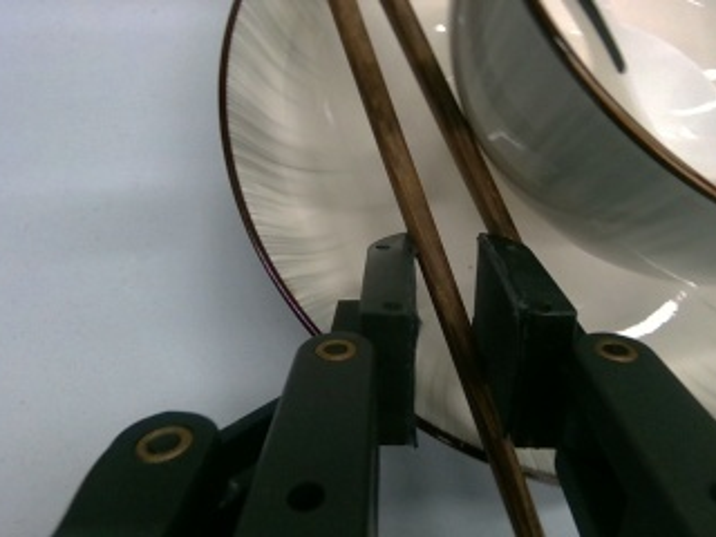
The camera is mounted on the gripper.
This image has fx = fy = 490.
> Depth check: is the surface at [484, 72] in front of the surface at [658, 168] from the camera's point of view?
no
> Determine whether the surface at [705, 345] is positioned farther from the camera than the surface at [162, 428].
yes
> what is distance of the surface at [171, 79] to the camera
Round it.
14 centimetres
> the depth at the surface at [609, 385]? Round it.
6 centimetres
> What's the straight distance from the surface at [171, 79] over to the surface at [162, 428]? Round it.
12 centimetres
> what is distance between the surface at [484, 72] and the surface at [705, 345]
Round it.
10 centimetres
